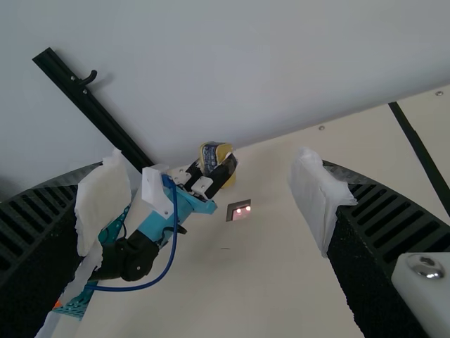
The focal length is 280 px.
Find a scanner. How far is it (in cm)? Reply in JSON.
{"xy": [239, 211], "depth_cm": 65.8}
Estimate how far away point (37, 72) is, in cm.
76.1
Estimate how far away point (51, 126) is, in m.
0.893
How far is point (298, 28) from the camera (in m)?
0.619
